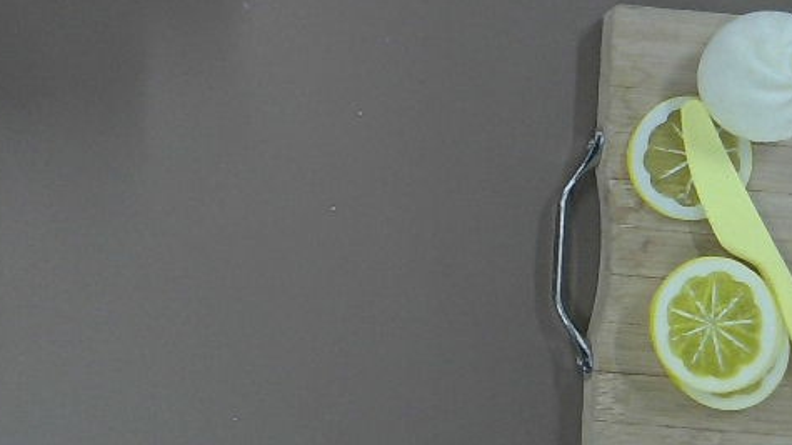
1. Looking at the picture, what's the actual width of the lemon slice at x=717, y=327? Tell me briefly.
The lemon slice at x=717, y=327 is approximately 5.8 cm in width.
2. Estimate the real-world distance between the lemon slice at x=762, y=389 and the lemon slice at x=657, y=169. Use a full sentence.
The real-world distance between the lemon slice at x=762, y=389 and the lemon slice at x=657, y=169 is approximately 10.7 cm.
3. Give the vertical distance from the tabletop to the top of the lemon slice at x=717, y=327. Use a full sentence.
The top of the lemon slice at x=717, y=327 is 3.0 cm above the tabletop.
